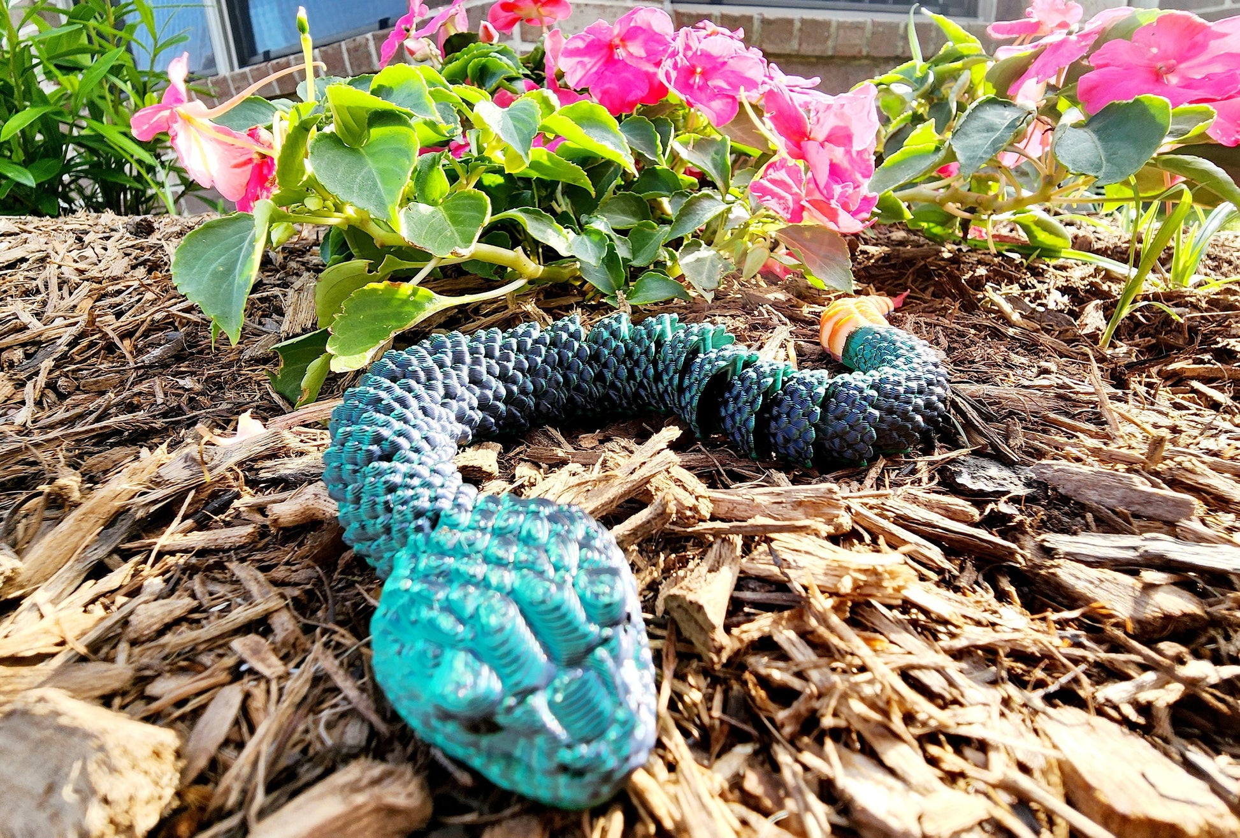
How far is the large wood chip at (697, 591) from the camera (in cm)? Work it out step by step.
Edge pixels: (732, 534), (713, 663)
Actual size ≈ 2.9 cm
Size in pixels = sqrt((732 - 713)^2 + (663 - 534)^2) = 130 px
Focal length ≈ 780 px
Depth = focal length * actual size / size in pixels = 780 * 2.9 / 130 = 17.4 cm
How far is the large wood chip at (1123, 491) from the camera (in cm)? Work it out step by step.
Edge pixels: (1031, 470), (1195, 509)
Actual size ≈ 4.8 cm
Size in pixels = sqrt((1195 - 1031)^2 + (509 - 470)^2) = 169 px
Depth = focal length * actual size / size in pixels = 780 * 4.8 / 169 = 22.2 cm
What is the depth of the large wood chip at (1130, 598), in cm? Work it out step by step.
Edge pixels: (1032, 576), (1208, 619)
Actual size ≈ 4.4 cm
Size in pixels = sqrt((1208 - 1032)^2 + (619 - 576)^2) = 181 px
Depth = focal length * actual size / size in pixels = 780 * 4.4 / 181 = 19.0 cm
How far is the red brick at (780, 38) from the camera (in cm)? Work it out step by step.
Edge pixels: (752, 40), (802, 41)
Actual size ≈ 4.3 cm
Size in pixels = sqrt((802 - 752)^2 + (41 - 40)^2) = 50 px
Depth = focal length * actual size / size in pixels = 780 * 4.3 / 50 = 67.1 cm
